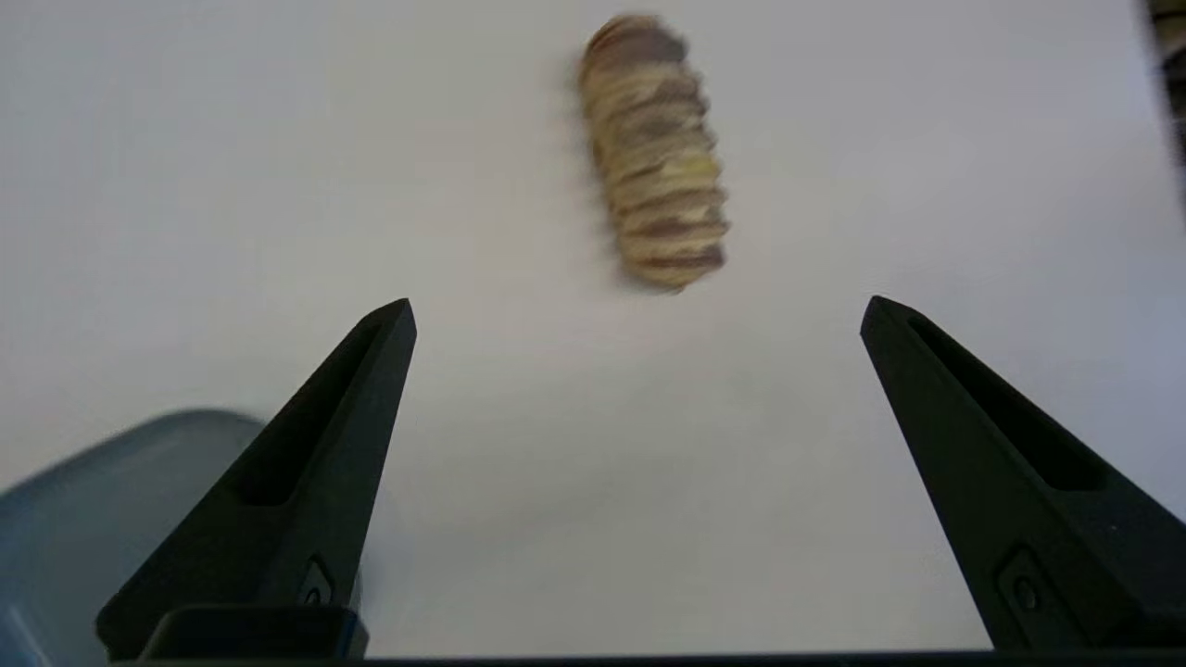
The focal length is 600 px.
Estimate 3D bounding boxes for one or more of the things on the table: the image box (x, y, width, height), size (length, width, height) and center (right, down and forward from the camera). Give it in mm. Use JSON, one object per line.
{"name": "brown striped corn cob", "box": [580, 15, 148, 273], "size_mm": [147, 59, 43], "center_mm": [31, -100, 341]}

